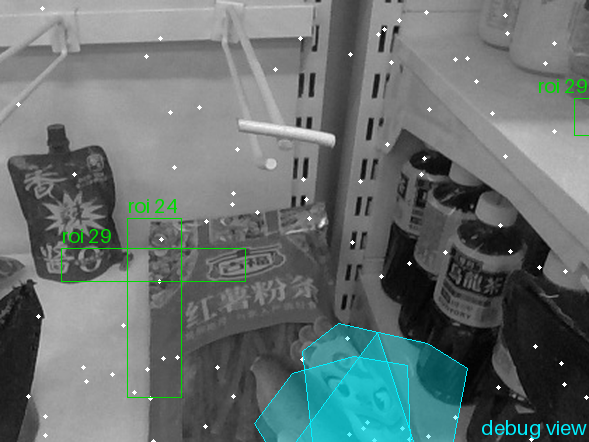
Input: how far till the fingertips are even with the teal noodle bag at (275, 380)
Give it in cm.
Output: Approx. 21 centimeters
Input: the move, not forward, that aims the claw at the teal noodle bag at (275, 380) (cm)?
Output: Right by 4 centimeters, then down by 27 centimeters
